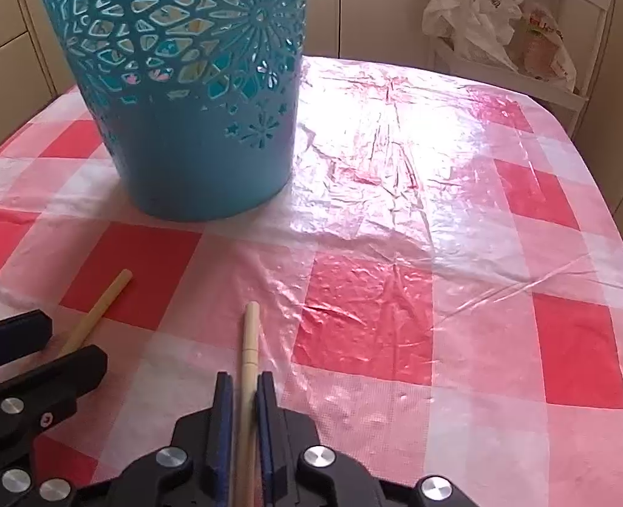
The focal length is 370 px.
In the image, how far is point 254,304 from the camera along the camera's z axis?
0.489 feet

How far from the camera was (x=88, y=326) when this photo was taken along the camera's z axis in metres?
0.14

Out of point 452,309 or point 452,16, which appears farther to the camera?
point 452,16

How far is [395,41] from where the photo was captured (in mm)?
888

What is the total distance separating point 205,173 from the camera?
160 millimetres

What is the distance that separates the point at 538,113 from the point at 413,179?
20.5cm

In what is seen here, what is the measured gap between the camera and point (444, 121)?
26.3cm

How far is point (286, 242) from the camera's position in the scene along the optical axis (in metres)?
0.17

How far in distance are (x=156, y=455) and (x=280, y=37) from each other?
147 millimetres

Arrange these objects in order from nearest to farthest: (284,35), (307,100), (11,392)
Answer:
(11,392) → (284,35) → (307,100)

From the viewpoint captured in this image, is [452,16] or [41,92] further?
[41,92]

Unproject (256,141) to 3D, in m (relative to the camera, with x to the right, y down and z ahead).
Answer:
(-0.023, -0.050, 0.161)

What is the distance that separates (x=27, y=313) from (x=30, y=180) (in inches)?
5.74

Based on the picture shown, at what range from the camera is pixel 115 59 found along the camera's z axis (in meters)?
0.11

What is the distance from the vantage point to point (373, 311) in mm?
151

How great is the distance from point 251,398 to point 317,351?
31 mm

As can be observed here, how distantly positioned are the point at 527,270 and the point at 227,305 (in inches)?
5.87

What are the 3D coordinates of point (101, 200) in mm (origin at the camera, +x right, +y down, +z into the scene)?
(-120, -33, 192)

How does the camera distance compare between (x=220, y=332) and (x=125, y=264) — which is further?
(x=125, y=264)

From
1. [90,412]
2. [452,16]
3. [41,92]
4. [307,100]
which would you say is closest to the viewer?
[90,412]

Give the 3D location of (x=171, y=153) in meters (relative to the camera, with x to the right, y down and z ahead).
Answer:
(-0.058, -0.044, 0.148)

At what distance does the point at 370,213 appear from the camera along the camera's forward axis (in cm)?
18.9

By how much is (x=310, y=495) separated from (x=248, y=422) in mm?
52
